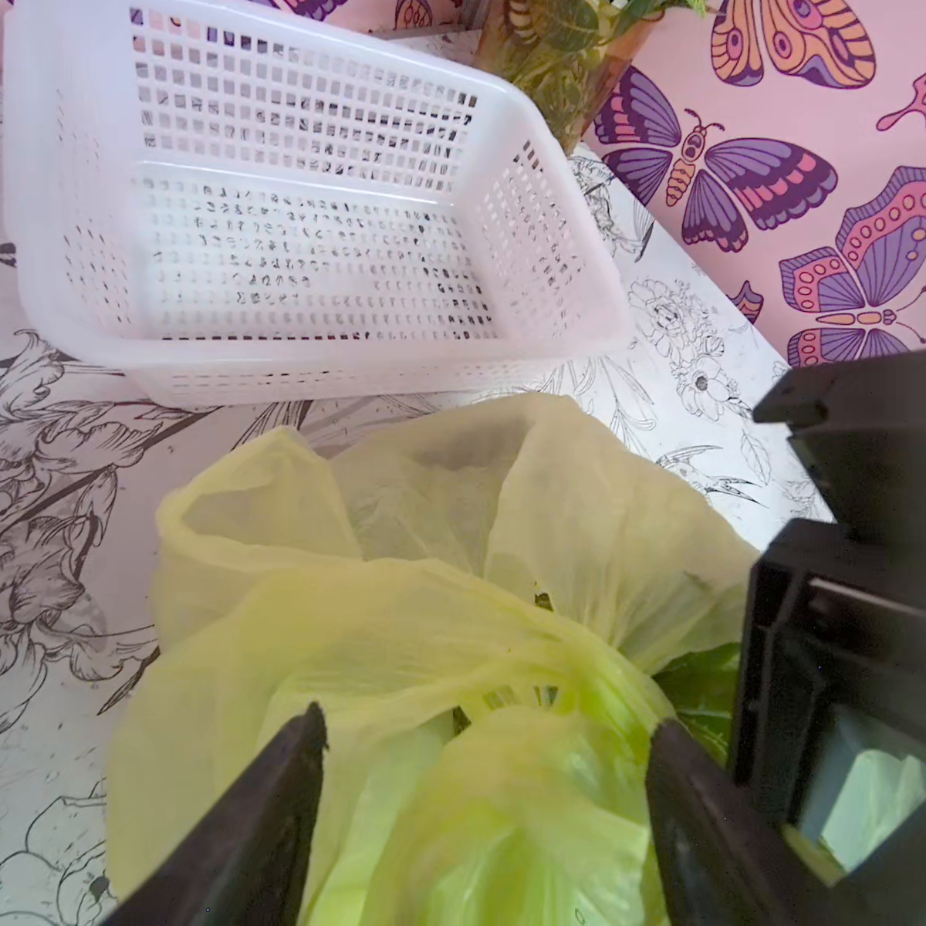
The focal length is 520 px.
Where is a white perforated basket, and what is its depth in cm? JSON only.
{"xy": [294, 207], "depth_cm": 42.3}
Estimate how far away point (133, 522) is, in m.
0.286
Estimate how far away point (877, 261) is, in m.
0.584
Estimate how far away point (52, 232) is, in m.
0.232
